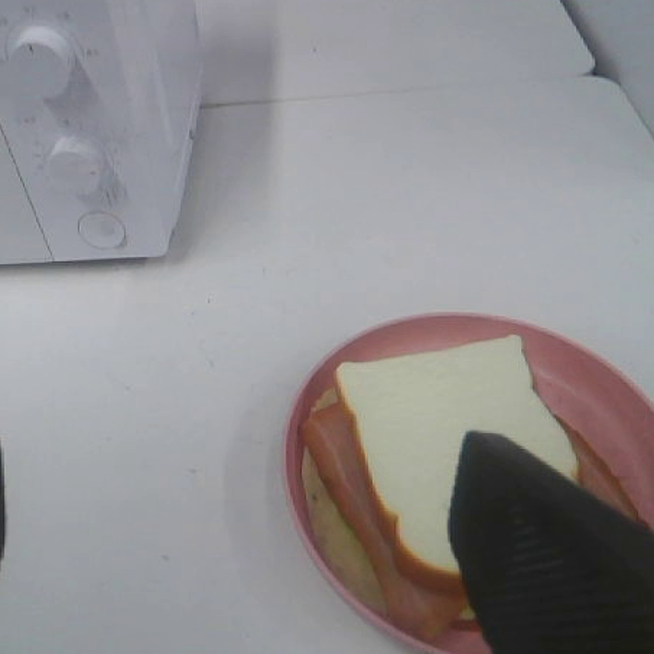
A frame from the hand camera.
Considering only horizontal position, should the sandwich at (445, 458) be moved right or left to be centred in the frame?
left
To end up at the sandwich at (445, 458), should the round pink plate at (618, 399) be nudged left or right?
left
If we drive the gripper forward 10 centimetres, do the fingertips stop short of the point where they'd be even with the round pink plate at (618, 399)? Write 1 for yes and 0 for no.
1
